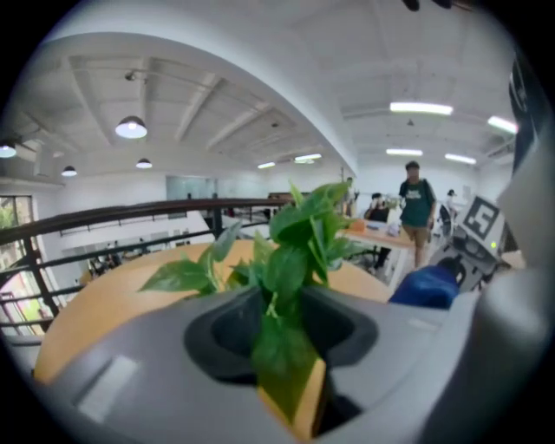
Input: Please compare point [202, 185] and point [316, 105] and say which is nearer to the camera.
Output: Point [316, 105] is nearer the lens.
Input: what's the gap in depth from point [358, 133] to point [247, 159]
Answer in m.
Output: It's 2.46 m deeper.
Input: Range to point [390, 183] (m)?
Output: Looks like 3.53 m.
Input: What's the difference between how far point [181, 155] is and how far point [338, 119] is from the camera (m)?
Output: I'd say 1.58 m.
